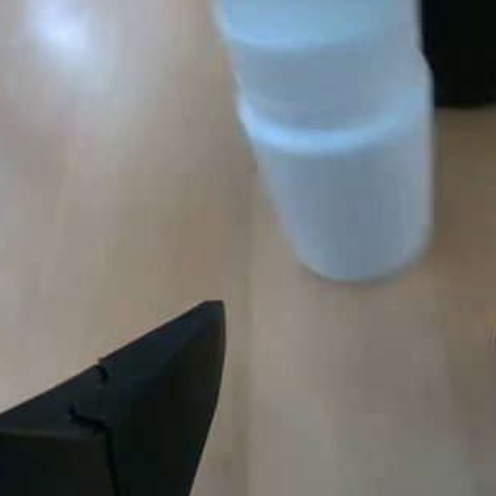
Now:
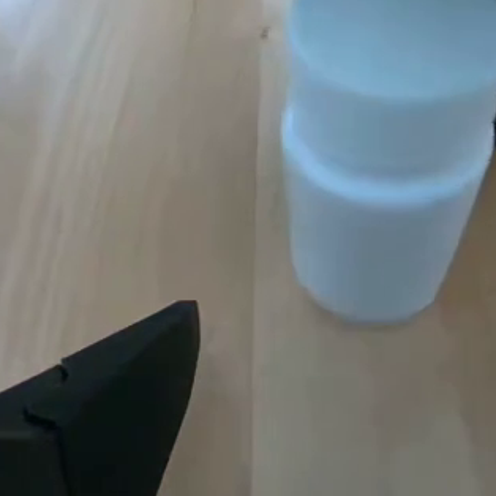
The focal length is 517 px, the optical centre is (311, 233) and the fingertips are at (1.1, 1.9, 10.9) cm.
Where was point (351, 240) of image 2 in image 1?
[316, 197]
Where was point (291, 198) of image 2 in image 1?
[262, 167]
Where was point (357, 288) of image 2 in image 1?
[338, 248]
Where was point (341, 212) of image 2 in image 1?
[298, 169]
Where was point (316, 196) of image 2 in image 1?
[277, 158]
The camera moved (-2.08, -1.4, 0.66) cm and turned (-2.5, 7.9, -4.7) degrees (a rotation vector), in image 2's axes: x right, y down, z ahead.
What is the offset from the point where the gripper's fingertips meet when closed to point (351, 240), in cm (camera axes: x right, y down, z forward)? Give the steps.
In image 1: (316, 197)
Lens distortion: small
Without the rotation = (316, 197) rotated by (2.5, -7.9, 4.7) degrees = (248, 171)
Parallax in x = 248 − 351 = -103 px
Pixels from centre = 248 − 311 = -63 px
Depth = (focal length × move right − pixels from centre × move ahead) ÷ parallax = (517 × (-2.08) − (-63) × 0.66) ÷ (-103) = (-1075.36 − (-41.58)) ÷ (-103) = -1033.78 ÷ (-103) = 10.0 cm
Right of the camera = (x − centre x) × depth ÷ focal length = (351 − 311) × 10.0 ÷ 517 = 0.8 cm
Down from the camera = (y − centre y) × depth ÷ focal length = (240 − 233) × 10.0 ÷ 517 = 0.1 cm
From the fingertips = (right, down, depth) − fingertips = (0.8, 0.1, 10.0) − (1.1, 1.9, 10.9) = (-0.3, -1.8, -0.9) cm
Between the fingers? no
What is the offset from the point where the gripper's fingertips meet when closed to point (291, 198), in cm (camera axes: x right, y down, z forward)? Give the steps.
In image 1: (262, 167)
Lens distortion: small
Without the rotation = (262, 167) rotated by (2.5, -7.9, 4.7) degrees = (195, 135)
Parallax in x = 195 − 291 = -96 px
Pixels from centre = 195 − 311 = -116 px
Depth = (focal length × move right − pixels from centre × move ahead) ÷ parallax = (517 × (-2.08) − (-116) × 0.66) ÷ (-96) = (-1075.36 − (-76.56)) ÷ (-96) = -998.8 ÷ (-96) = 10.4 cm
Right of the camera = (x − centre x) × depth ÷ focal length = (291 − 311) × 10.4 ÷ 517 = -0.4 cm
Down from the camera = (y − centre y) × depth ÷ focal length = (198 − 233) × 10.4 ÷ 517 = -0.7 cm
From the fingertips = (right, down, depth) − fingertips = (-0.4, -0.7, 10.4) − (1.1, 1.9, 10.9) = (-1.5, -2.6, -0.5) cm
Between the fingers? no
